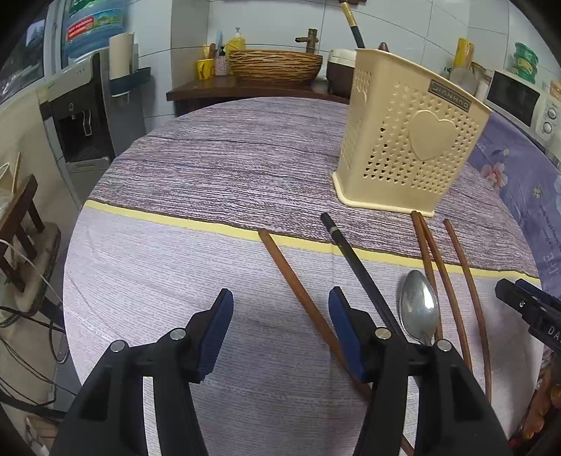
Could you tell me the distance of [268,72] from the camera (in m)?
0.629

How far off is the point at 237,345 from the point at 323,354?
2.09 inches

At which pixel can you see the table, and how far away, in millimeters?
[217,164], 251 millimeters

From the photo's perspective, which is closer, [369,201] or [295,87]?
[369,201]

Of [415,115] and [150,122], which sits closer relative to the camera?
[415,115]

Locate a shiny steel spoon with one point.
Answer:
(417, 310)

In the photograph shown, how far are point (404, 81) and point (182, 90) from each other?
0.793 metres

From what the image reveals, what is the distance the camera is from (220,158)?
259 mm

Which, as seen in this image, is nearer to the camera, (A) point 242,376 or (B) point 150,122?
(A) point 242,376

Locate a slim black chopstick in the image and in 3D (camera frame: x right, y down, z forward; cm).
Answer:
(356,267), at (5.9, 3.0, 16.1)

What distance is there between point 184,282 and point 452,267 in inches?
9.79

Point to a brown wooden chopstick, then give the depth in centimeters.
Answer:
[295,282], 15.1 centimeters

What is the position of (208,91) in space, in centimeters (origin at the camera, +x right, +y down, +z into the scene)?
(-25.7, -49.2, 64.1)

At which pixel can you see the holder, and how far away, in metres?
(409,139), 0.156 metres

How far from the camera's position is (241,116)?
37.9 cm

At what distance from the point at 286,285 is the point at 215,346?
75 mm

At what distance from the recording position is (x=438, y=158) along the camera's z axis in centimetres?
16.6

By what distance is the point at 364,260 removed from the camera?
0.171 m

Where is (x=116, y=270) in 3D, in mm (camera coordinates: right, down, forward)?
(-135, 34, 140)

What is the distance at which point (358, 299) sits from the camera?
14.6 centimetres

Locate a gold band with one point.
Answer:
(352, 22)

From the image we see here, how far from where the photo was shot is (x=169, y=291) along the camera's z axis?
0.448ft

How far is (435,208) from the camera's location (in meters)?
0.237
